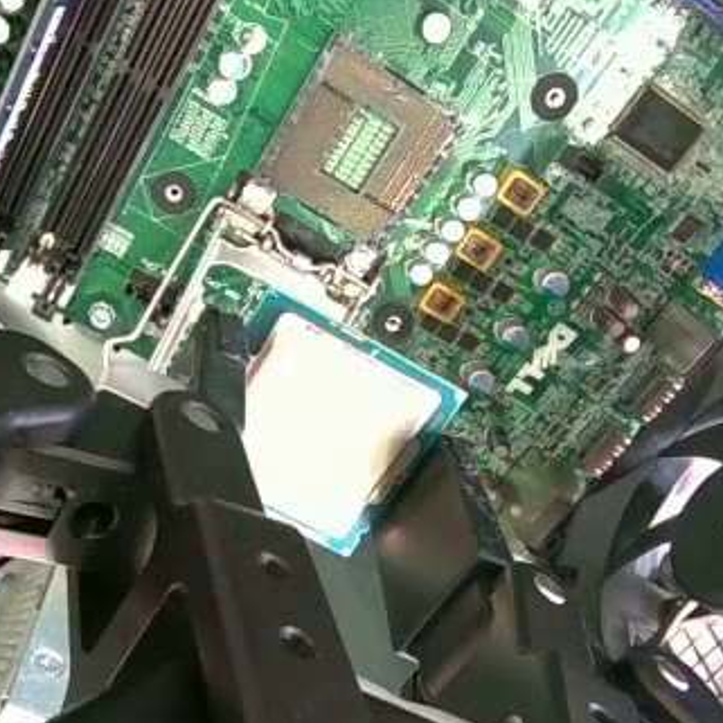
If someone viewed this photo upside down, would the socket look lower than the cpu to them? yes
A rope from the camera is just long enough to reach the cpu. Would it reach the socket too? no
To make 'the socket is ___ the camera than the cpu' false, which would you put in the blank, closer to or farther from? closer to
